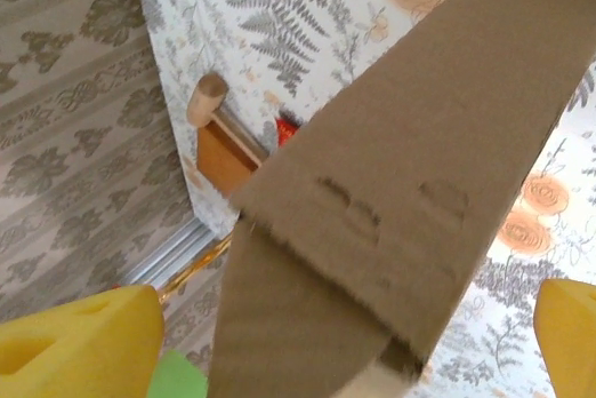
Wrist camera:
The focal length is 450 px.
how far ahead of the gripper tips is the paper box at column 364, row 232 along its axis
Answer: 0.9 centimeters
